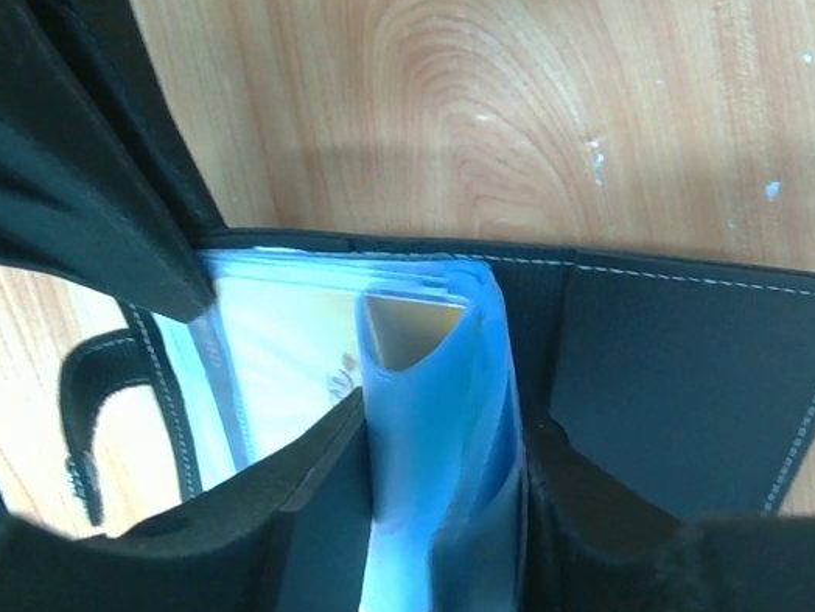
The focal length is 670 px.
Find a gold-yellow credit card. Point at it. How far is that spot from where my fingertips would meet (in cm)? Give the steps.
Where the fingertips would meet: at (438, 402), depth ≈ 14.9 cm
Gold-yellow credit card: at (408, 326), depth ≈ 13.0 cm
Ahead = object depth - fingertip depth = 13.0 - 14.9 = -1.9 cm
Right of the fingertips ≈ -0.5 cm
Down from the fingertips ≈ -1.7 cm
Distance = √(ahead² + right² + down²) = √((-1.9)² + (-0.5)² + (-1.7)²) = 2.6 cm
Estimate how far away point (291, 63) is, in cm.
16.1
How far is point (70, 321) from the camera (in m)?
0.190
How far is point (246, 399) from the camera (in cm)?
15.8
